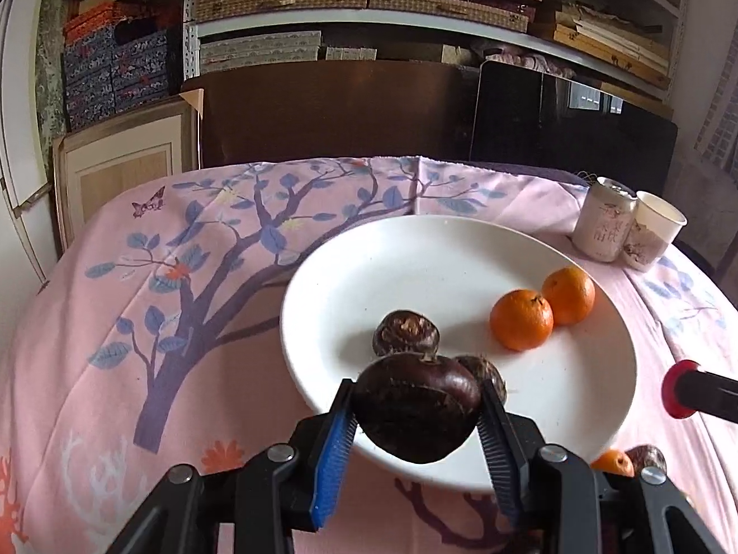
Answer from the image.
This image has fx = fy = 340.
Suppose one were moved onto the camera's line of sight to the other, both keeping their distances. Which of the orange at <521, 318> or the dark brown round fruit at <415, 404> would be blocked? The orange.
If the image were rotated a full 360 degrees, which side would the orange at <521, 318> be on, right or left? Right.
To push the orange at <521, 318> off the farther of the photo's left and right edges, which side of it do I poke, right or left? Right.
